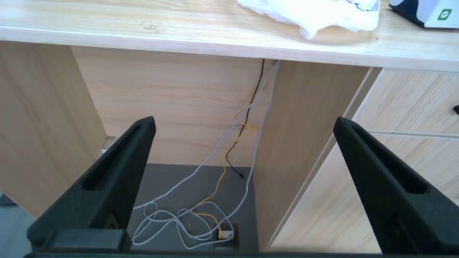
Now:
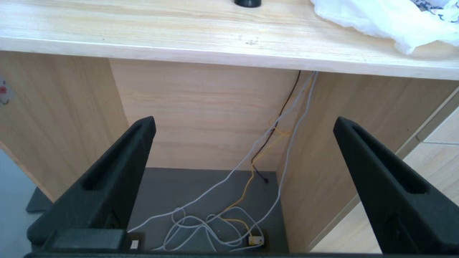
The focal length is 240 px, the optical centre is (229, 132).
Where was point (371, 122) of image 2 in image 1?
[313, 112]
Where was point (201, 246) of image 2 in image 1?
[171, 240]
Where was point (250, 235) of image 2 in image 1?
[220, 229]
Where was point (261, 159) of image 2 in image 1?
[235, 155]
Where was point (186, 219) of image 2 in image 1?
[158, 213]
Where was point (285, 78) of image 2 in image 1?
[249, 72]
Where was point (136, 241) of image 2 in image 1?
hidden
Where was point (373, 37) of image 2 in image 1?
[283, 24]
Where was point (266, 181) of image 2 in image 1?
[241, 177]
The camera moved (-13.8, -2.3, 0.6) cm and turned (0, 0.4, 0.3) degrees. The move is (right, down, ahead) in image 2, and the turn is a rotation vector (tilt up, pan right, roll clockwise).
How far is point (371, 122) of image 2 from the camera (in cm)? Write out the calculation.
In image 1: (313, 112)
Lens distortion: small
Without the rotation = (313, 112) rotated by (0, -0.4, -0.3) degrees = (311, 112)
Shift in x = 311 − 371 = -60 px
Pixels from centre = 311 − 229 = 82 px
Depth = (focal length × move right − pixels from centre × move ahead) / shift = (240 × (-13.8) − 82 × 0.6) / (-60) = (-3312 − 49.2) / (-60) = -3361.2 / (-60) = 56.0 cm
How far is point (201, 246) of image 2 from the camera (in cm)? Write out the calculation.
In image 1: (171, 240)
Lens distortion: small
Without the rotation = (171, 240) rotated by (0, -0.4, -0.3) degrees = (170, 240)
Shift in x = 170 − 201 = -31 px
Pixels from centre = 170 − 229 = -59 px
Depth = (focal length × move right − pixels from centre × move ahead) / shift = (240 × (-13.8) − (-59) × 0.6) / (-31) = (-3312 − (-35.4)) / (-31) = -3276.6 / (-31) = 105.7 cm
